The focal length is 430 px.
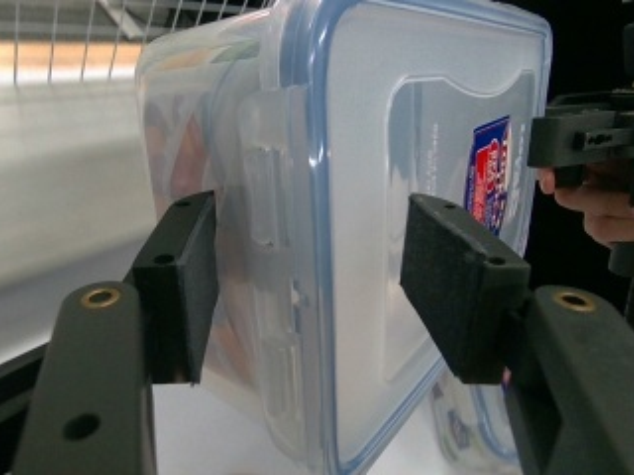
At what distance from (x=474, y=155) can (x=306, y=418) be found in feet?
0.446

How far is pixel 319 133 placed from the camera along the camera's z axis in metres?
0.093

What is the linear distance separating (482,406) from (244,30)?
284 mm

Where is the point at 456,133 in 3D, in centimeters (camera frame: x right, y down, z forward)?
(5.6, -4.2, 17.9)

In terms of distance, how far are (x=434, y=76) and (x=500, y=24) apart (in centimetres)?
6.1

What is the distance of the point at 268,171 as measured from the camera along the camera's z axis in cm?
9.9

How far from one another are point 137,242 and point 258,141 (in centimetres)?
21.8

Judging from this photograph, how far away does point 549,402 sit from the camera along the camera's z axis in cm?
7.2

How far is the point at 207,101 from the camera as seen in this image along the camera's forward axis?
0.115m

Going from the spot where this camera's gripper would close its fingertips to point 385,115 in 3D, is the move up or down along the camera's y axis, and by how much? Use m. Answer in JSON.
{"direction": "up", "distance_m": 0.029}

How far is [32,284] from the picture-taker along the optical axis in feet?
0.777

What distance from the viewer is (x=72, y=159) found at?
28.7 centimetres

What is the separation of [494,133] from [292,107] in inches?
5.76

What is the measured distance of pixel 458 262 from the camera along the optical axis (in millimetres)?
89

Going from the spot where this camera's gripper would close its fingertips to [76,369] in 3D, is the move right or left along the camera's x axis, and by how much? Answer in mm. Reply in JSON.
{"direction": "left", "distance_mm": 29}

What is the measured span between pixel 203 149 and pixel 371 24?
5.6 cm

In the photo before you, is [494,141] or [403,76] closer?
[403,76]

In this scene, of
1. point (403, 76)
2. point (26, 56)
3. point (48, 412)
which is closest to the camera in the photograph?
point (48, 412)

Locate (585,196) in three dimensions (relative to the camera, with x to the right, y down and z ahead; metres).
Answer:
(0.162, -0.025, 0.273)

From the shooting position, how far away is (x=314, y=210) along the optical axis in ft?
0.316

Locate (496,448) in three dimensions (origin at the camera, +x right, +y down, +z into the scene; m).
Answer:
(0.115, 0.137, 0.286)

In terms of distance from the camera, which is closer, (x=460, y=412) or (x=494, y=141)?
(x=494, y=141)

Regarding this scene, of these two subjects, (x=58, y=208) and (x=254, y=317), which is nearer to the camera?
(x=254, y=317)

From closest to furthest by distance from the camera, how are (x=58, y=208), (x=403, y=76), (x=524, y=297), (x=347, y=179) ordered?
(x=524, y=297), (x=347, y=179), (x=403, y=76), (x=58, y=208)

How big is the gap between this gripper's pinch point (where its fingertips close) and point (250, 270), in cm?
2.0

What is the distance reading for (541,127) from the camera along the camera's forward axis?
0.208 meters

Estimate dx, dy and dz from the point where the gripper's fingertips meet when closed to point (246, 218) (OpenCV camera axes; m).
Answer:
(-0.014, 0.000, 0.002)
